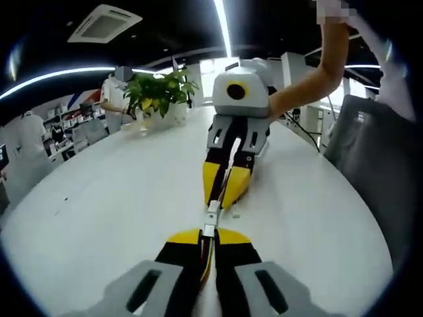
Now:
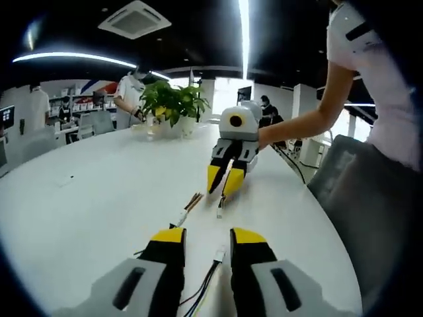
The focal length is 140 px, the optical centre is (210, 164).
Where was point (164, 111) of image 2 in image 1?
[151, 102]
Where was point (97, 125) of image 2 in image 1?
[91, 136]
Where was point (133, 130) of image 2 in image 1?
[124, 131]
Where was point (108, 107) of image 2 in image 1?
[99, 115]
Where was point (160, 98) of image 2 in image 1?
[144, 90]
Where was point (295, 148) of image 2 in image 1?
[294, 116]
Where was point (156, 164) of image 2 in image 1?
[152, 162]
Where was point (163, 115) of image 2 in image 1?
[151, 108]
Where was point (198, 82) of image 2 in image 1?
[183, 68]
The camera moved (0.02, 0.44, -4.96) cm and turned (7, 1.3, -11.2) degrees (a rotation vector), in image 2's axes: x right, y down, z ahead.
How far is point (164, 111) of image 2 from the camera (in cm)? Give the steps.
Same point in image 1: (151, 102)
Lens distortion: too large to triangulate
Depth ≈ 59.5 cm
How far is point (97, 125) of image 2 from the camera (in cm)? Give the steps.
Same point in image 1: (91, 136)
Lens distortion: too large to triangulate
Depth ≈ 184.3 cm
